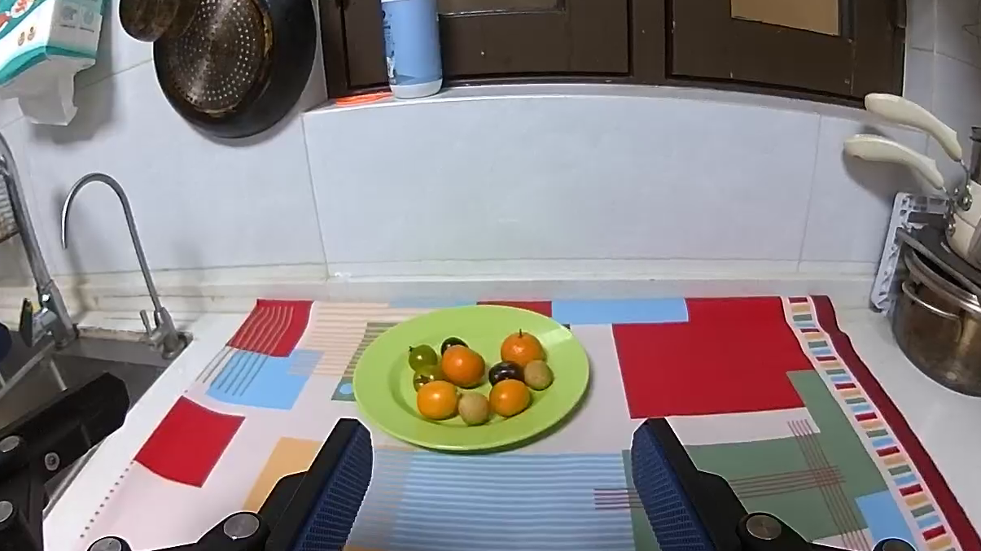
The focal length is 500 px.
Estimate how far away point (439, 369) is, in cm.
45.2
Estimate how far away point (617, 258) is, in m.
0.570
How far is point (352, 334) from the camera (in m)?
0.560
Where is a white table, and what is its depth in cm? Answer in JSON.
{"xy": [902, 375], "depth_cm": 42.1}
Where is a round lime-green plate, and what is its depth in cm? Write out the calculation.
Position in the image: (568, 383)
Endpoints: (353, 390), (590, 368)
Span in pixels = √((590 - 353)² + (390 - 368)²) = 238 px
Real span ≈ 21.9 cm
Depth = focal length × real span / span in pixels = 500 × 21.9 / 238 = 46.0 cm
